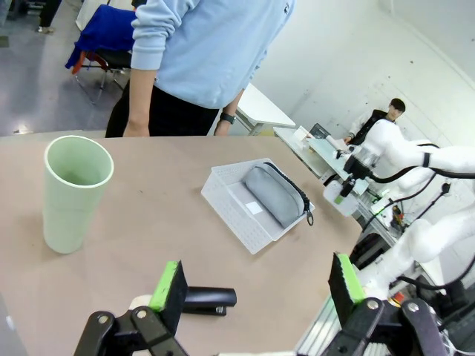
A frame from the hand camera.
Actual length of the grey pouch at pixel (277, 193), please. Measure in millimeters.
It measures roughly 185 mm.
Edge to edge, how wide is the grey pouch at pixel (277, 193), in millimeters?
That'd be about 102 mm.
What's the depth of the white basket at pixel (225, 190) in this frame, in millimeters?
Maybe 580 mm.
